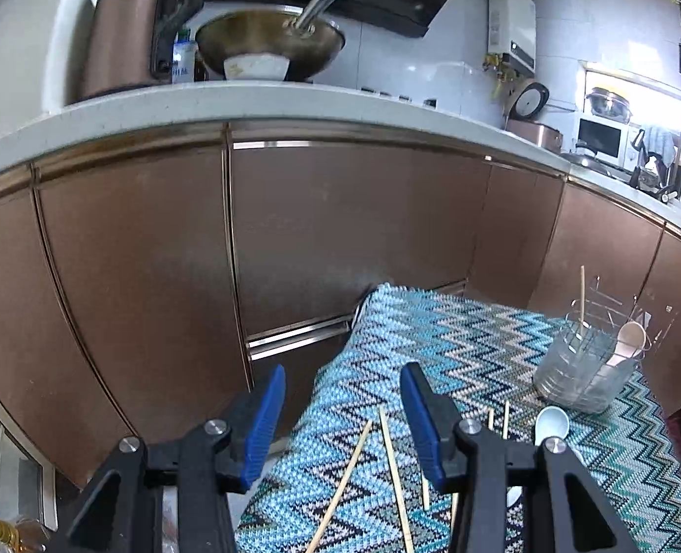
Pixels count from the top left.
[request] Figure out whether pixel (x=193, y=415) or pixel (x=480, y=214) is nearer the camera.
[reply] pixel (x=193, y=415)
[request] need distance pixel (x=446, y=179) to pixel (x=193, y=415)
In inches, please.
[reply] 25.9
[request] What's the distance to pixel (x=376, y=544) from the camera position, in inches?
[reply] 7.1
